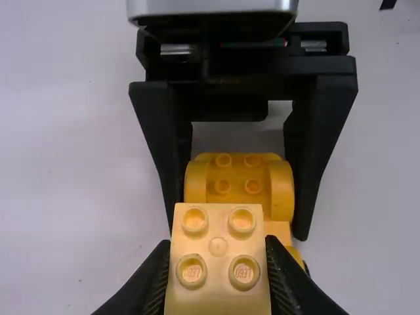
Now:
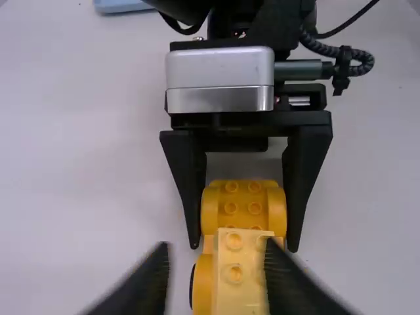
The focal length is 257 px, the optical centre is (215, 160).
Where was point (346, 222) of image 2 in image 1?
[345, 194]
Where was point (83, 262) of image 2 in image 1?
[24, 256]
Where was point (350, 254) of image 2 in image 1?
[351, 232]
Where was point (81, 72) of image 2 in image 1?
[33, 38]
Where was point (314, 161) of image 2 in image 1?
moved
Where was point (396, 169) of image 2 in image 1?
[400, 132]
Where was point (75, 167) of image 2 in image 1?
[21, 143]
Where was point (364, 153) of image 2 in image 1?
[363, 116]
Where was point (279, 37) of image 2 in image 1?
moved
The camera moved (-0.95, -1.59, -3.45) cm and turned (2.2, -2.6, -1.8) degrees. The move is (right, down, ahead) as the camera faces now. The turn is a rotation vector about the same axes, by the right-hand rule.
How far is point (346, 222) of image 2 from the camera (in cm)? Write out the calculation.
Same point in image 1: (345, 194)
Lens distortion: small
Without the rotation = (345, 194) rotated by (-2.2, 2.6, 1.8) degrees = (360, 209)
Parallax in x = 360 - 346 = 14 px
Pixels from centre = 360 - 215 = 145 px
Depth = (focal length * move right - pixels from centre * move ahead) / parallax = (257 * (-0.95) - 145 * (-3.45)) / 14 = (-244.15 - (-500.25)) / 14 = 256.1 / 14 = 18.3 cm
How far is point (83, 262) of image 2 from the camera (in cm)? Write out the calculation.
Same point in image 1: (24, 256)
Lens distortion: small
Without the rotation = (24, 256) rotated by (-2.2, 2.6, 1.8) degrees = (36, 258)
Parallax in x = 36 - 83 = -47 px
Pixels from centre = 36 - 215 = -179 px
Depth = (focal length * move right - pixels from centre * move ahead) / parallax = (257 * (-0.95) - (-179) * (-3.45)) / (-47) = (-244.15 - 617.55) / (-47) = -861.7 / (-47) = 18.3 cm
